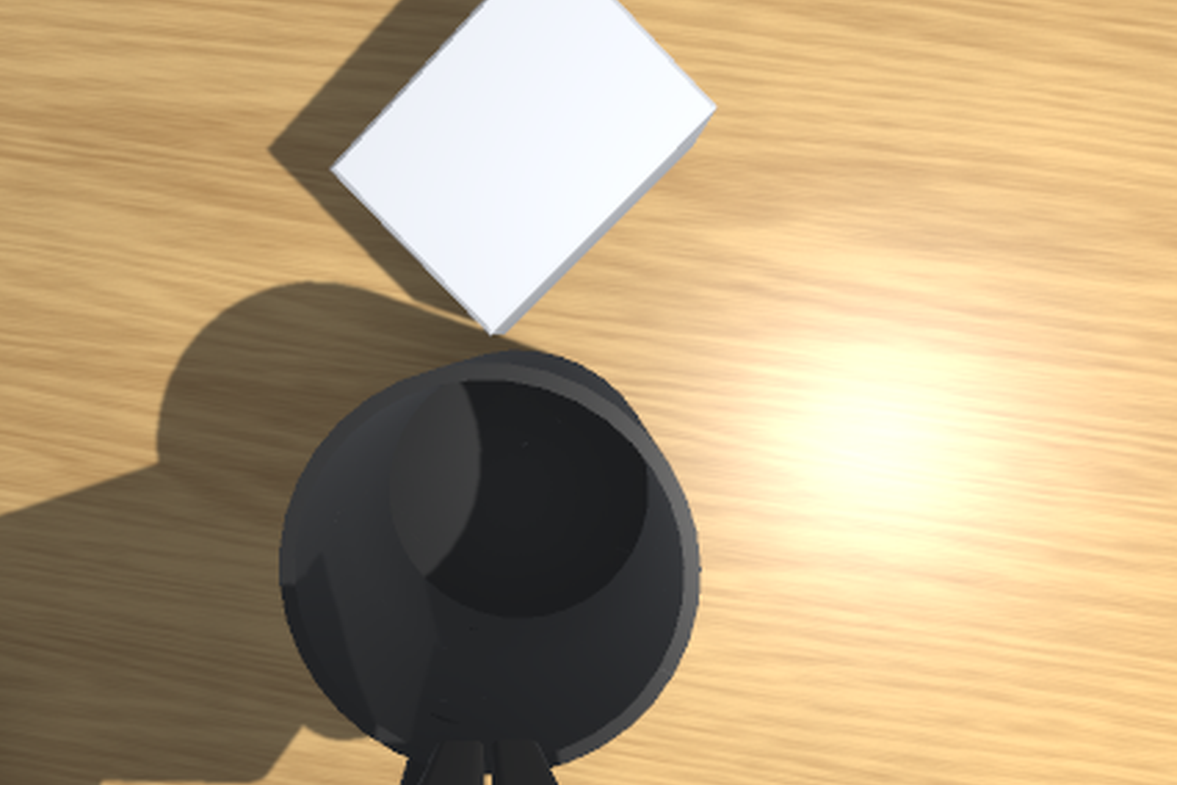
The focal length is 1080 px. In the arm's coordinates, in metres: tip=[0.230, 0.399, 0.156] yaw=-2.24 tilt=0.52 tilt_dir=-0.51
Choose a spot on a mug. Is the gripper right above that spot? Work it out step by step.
Mug: at (490, 562)
Where the gripper would land: (535, 538)
Offset right in the image: about -0.012 m
Offset up in the image: about -0.007 m
Image right, in the arm's axes = (cos(yaw), sin(yaw)) = (cos(-2.24), sin(-2.24)) = (-0.620, -0.784)
Image up, in the arm's axes = (-sin(yaw), cos(yaw)) = (0.784, -0.620)
Move = offset right * image right + offset up * image up = -0.012 * (-0.620, -0.784) + (-0.007) * (0.784, -0.620) = (0.002, 0.014) m
Goal = tip + move = (0.230, 0.399) + (0.002, 0.014) = (0.232, 0.413) m
Distance to move = sqrt(0.002^2 + 0.014^2) = 0.014 m
Lined up (within 0.02 m)? 0.014 < 0.02, so yes
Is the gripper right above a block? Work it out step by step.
Block: at (526, 136)
Where the gripper would land: (535, 538)
Offset right in the image: about 0.001 m
Offset up in the image: about 0.099 m
Image right, in the arm's axes = (cos(yaw), sin(yaw)) = (cos(-2.24), sin(-2.24)) = (-0.620, -0.784)
Image up, in the arm's axes = (-sin(yaw), cos(yaw)) = (0.784, -0.620)
Move = offset right * image right + offset up * image up = 0.001 * (-0.620, -0.784) + 0.099 * (0.784, -0.620) = (0.077, -0.062) m
Goal = tip + move = (0.230, 0.399) + (0.077, -0.062) = (0.307, 0.337) m
Distance to move = sqrt(0.077^2 + (-0.062)^2) = 0.099 m
Lined up (within 0.02 m)? 0.099 >= 0.02, so no
